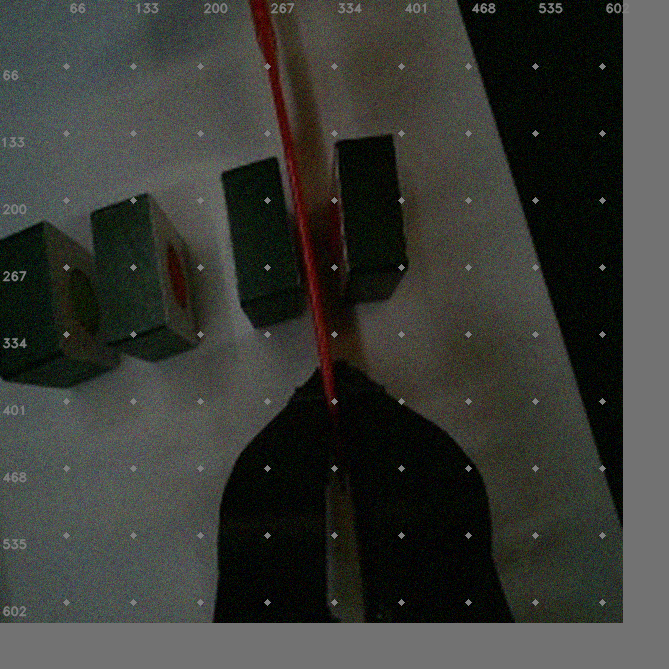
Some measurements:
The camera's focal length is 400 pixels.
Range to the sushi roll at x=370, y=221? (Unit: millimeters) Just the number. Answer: 117
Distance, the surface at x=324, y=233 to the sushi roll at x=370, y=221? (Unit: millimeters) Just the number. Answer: 36
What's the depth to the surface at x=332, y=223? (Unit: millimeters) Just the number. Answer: 144
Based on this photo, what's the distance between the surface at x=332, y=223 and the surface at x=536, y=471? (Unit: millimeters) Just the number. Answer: 98
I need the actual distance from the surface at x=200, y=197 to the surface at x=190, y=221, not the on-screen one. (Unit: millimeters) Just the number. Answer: 8
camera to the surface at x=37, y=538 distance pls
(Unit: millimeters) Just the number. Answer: 140
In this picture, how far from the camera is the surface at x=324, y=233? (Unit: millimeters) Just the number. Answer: 151
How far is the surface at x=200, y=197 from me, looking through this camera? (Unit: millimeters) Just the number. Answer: 155
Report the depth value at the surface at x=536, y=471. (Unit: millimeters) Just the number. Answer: 139
